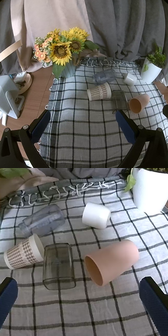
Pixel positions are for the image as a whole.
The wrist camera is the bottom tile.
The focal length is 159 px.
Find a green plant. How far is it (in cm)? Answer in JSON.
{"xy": [153, 191], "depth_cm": 40.2}
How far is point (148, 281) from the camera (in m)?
0.095
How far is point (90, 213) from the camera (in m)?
0.417
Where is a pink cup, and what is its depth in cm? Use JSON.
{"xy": [112, 262], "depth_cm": 29.9}
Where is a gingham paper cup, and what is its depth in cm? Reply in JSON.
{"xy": [24, 254], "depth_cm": 34.8}
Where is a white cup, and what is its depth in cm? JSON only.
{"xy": [96, 214], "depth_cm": 41.5}
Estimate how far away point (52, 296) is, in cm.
32.6
